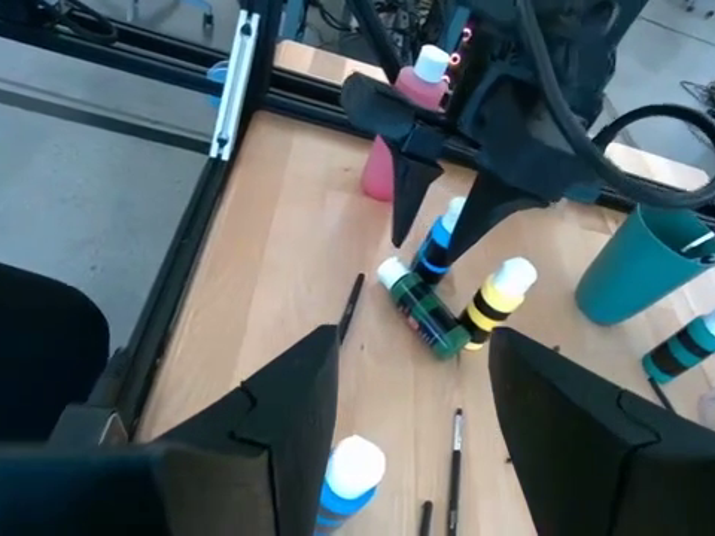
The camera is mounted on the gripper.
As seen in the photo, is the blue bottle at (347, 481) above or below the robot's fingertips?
The blue bottle at (347, 481) appears below the robot's fingertips in the photo.
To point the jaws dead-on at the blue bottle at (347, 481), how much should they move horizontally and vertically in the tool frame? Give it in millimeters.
You'd move 24 millimeters left and 129 millimeters down.
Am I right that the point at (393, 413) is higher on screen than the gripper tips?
No.
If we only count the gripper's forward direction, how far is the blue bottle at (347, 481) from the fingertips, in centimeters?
Around 9.0 centimeters to go.
